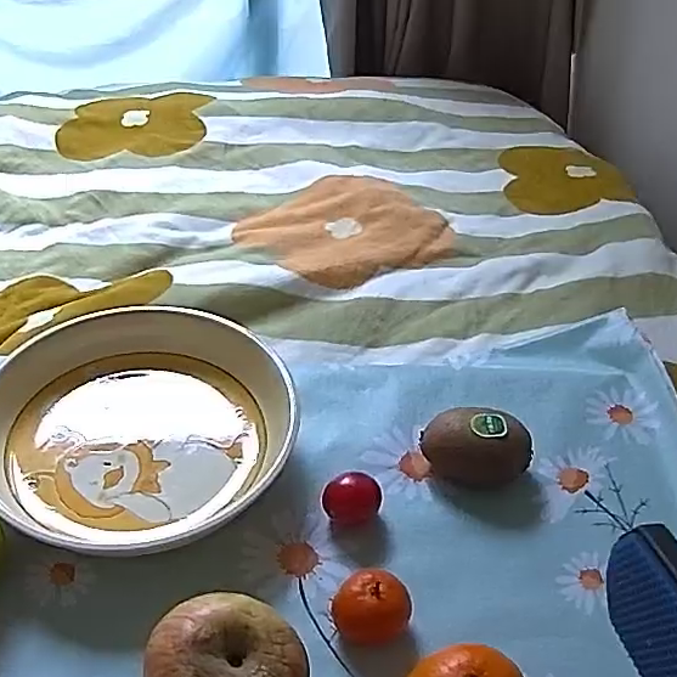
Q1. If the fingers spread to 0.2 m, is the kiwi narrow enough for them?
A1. Yep

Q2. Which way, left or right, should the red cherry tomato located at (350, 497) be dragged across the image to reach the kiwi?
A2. Right

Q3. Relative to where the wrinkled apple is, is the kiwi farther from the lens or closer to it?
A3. Farther

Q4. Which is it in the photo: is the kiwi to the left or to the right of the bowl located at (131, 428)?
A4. Right

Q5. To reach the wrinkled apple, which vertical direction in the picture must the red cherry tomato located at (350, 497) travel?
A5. Down

